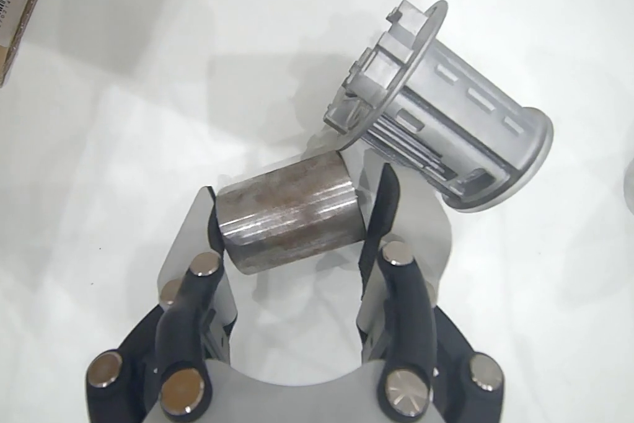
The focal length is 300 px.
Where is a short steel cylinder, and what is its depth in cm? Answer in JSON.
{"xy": [290, 219], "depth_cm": 10.4}
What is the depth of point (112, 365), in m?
0.067
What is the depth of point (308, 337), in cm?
15.0
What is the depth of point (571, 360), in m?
0.142
